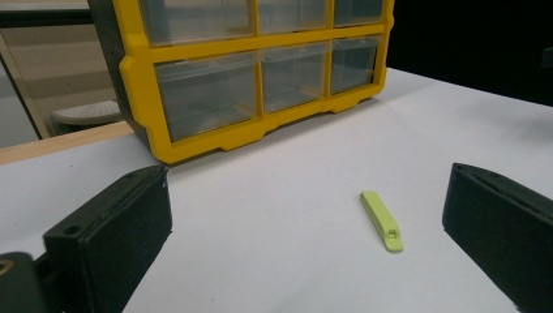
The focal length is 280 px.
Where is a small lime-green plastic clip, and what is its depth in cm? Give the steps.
Position in the image: (381, 217)
Opposite edges: (368, 192), (399, 251)
Size in pixels = sqrt((399 - 368)^2 + (251 - 192)^2) = 67 px
Physical size ≈ 5.9 cm
Depth = focal length * physical size / size in pixels = 280 * 5.9 / 67 = 24.7 cm
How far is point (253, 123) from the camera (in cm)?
34.5
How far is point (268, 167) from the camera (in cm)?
31.2
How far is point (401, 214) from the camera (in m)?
0.256
